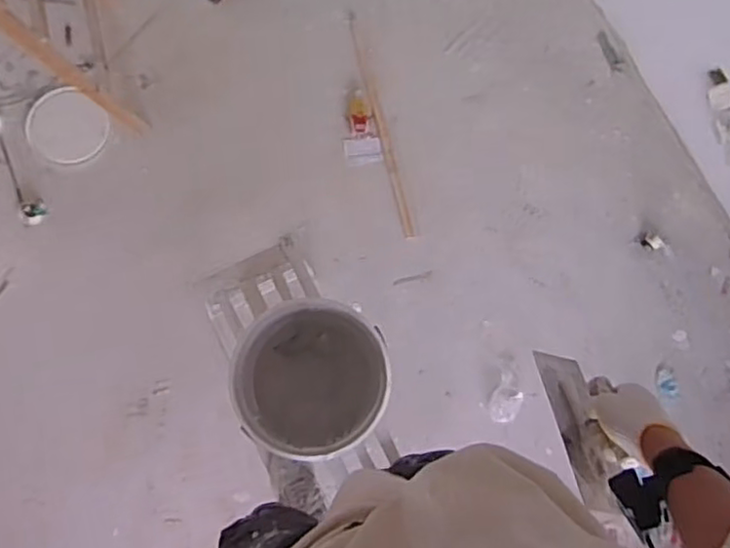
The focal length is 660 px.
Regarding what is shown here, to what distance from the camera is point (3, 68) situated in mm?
2515

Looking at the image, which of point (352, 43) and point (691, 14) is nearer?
point (691, 14)

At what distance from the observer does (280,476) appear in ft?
4.830

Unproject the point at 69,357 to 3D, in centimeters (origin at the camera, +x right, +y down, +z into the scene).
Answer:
(-101.6, 28.7, 230.8)

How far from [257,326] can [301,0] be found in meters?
1.659

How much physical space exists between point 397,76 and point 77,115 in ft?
3.879

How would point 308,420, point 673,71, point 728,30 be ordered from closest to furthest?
point 308,420, point 728,30, point 673,71

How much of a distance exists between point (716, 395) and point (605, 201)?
794 mm

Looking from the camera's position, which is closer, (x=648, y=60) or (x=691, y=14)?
(x=691, y=14)

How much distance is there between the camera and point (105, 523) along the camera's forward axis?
7.053 feet

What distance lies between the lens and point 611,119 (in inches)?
97.26

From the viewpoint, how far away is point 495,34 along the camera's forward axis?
2.504 metres

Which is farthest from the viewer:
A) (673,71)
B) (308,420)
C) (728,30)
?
(673,71)

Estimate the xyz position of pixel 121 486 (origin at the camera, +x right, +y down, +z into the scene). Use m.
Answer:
(-0.797, 0.694, 2.188)

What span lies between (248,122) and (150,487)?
133.8 centimetres

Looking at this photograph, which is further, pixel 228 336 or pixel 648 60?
pixel 648 60

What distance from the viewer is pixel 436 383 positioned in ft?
7.699

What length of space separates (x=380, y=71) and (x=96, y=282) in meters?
1.298

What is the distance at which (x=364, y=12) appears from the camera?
2.529 m

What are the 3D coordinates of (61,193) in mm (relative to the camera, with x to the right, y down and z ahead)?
(-1088, -289, 2409)

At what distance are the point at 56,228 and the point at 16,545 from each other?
105.9cm

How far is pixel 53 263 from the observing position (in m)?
2.376

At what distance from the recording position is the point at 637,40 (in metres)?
2.406
